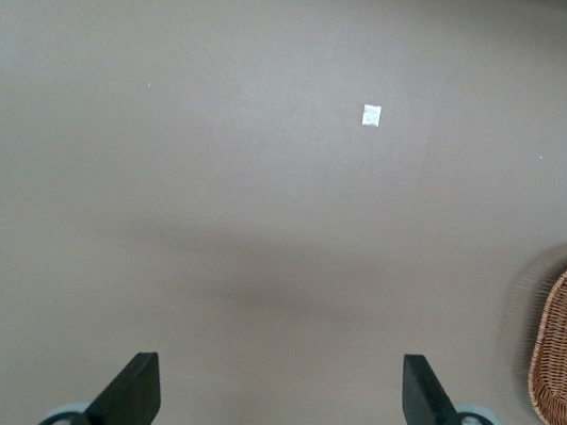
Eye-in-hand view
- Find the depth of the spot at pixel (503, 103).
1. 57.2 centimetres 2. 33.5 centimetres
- 1
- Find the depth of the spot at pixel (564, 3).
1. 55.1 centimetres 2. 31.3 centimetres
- 1
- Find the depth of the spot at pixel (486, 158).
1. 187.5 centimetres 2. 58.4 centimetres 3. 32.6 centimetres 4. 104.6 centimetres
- 2
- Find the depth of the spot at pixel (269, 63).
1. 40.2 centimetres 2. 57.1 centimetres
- 2
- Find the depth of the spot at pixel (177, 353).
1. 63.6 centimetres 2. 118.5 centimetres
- 1
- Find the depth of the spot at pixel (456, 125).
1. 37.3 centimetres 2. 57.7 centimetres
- 2
